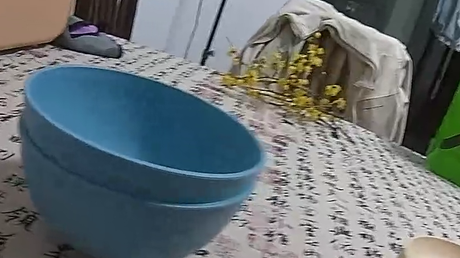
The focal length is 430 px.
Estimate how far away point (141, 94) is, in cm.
32.0
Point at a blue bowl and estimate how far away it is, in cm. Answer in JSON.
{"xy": [131, 134], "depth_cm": 32.5}
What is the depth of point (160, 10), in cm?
179.7
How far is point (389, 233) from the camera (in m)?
0.441
